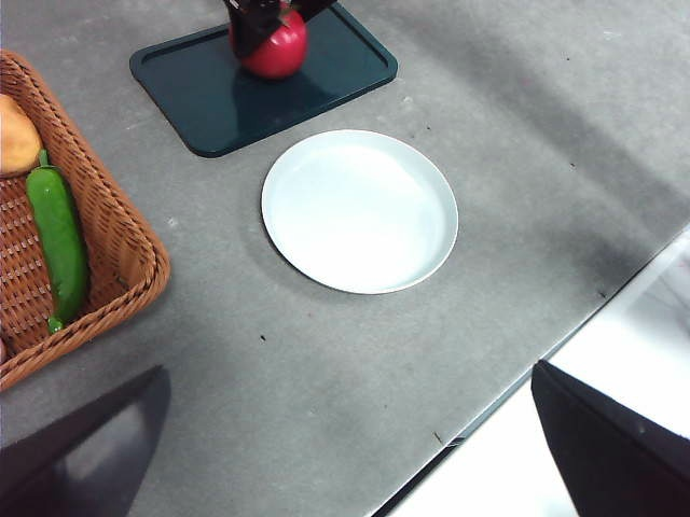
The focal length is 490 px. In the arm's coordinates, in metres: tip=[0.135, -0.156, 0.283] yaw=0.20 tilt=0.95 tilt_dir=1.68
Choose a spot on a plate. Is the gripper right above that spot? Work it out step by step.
Plate: at (360, 210)
Going straight down, the gripper lands at: (307, 512)
Gap right in the image ≈ 0.038 m
Gap up in the image ≈ 0.258 m
Image right, in the arm's axes = (cos(yaw), sin(yaw)) = (cos(0.20), sin(0.20)) = (0.980, 0.199)
Image up, in the arm's axes = (-sin(yaw), cos(yaw)) = (-0.199, 0.980)
Move = gap right · image right + gap up · image up = 0.038 · (0.980, 0.199) + 0.258 · (-0.199, 0.980) = (-0.014, 0.260) m
New position = tip + move = (0.135, -0.156) + (-0.014, 0.260) = (0.121, 0.104) m
Length of the move = √((-0.014)² + 0.260²) = 0.260 m
Lined up (within 0.02 m)? 0.260 ≥ 0.02, so no
